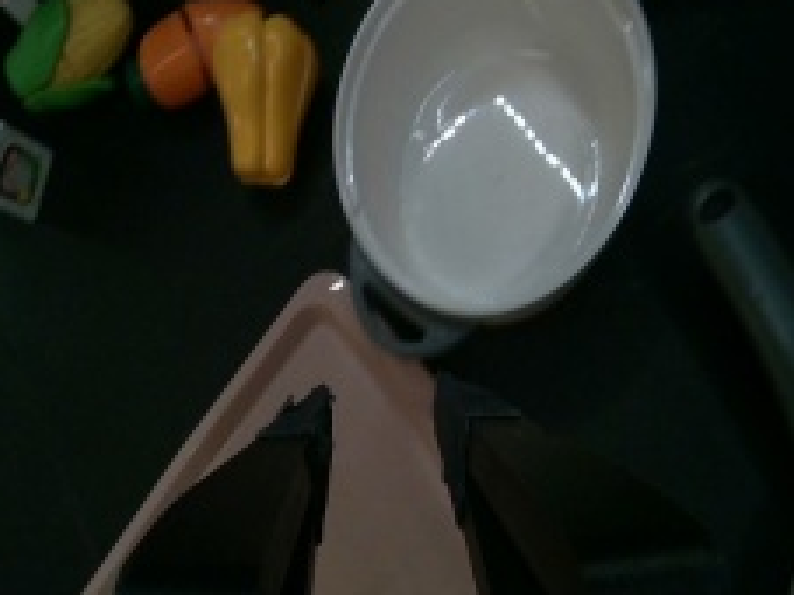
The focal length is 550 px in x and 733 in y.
The yellow pepper near (x=264, y=68) is approximately 0.048 metres in width.
